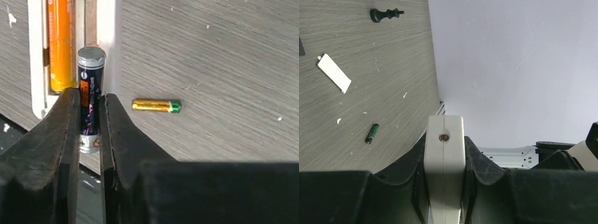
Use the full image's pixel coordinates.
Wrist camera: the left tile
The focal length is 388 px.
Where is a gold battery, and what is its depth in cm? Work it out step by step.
Pixel: (155, 105)
Edges: (131, 104), (180, 106)
Span in the image = sqrt((180 - 131)^2 + (106 - 104)^2) = 49 px
Actual span ≈ 4.3 cm
Distance = focal length * actual span / span in the image = 388 * 4.3 / 49 = 34.0 cm
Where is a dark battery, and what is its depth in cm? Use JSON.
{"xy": [90, 74], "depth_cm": 14.1}
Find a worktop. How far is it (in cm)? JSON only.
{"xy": [253, 19], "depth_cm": 31.7}
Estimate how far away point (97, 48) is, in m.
0.146
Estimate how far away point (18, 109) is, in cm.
40.8
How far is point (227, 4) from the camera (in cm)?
32.4
